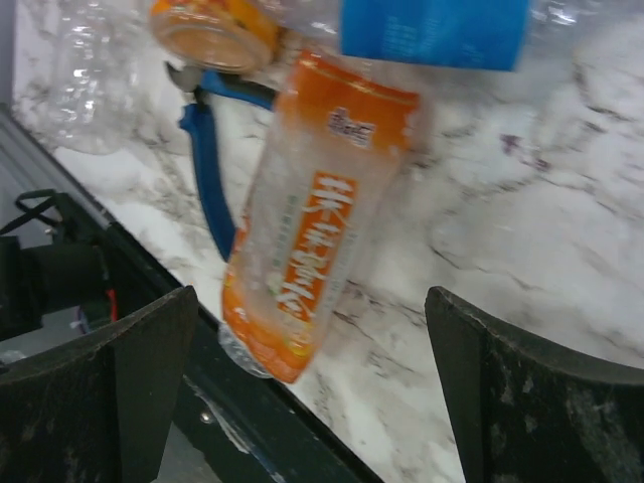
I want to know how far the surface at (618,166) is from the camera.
0.154 m
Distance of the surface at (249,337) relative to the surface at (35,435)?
0.170 m
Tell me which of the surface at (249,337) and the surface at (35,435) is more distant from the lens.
the surface at (249,337)
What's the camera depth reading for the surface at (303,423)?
0.281 m
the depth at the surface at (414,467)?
0.233 m
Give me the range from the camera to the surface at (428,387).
0.219 m
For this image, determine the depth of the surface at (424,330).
0.214 m
